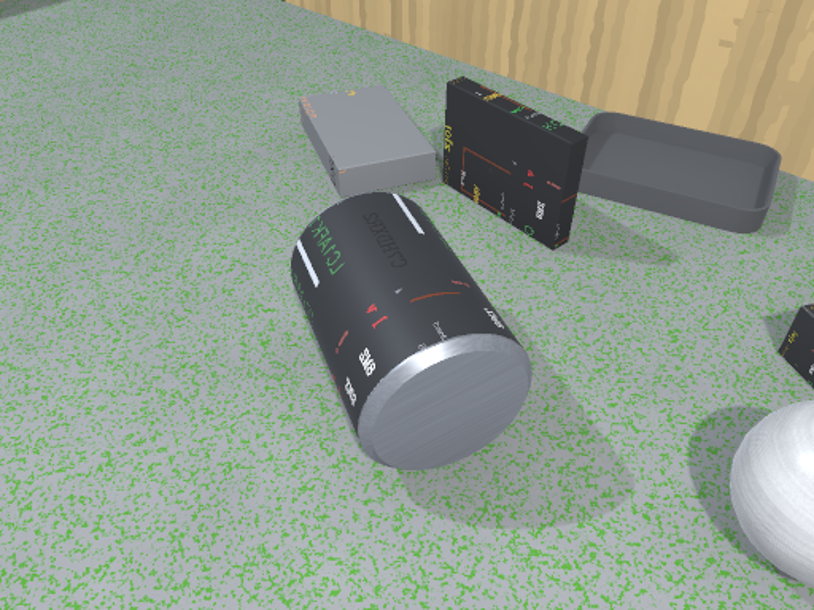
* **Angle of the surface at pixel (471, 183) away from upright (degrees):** 0
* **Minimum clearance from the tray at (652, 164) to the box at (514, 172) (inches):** 2
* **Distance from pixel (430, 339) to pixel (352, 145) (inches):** 10
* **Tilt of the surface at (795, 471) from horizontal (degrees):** 49
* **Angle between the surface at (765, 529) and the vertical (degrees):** 1
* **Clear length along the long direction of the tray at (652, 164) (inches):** 5
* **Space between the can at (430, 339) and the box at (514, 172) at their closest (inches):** 3
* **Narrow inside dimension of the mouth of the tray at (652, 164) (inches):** 3
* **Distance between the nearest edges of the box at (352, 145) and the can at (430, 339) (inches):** 4
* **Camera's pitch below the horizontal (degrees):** 42
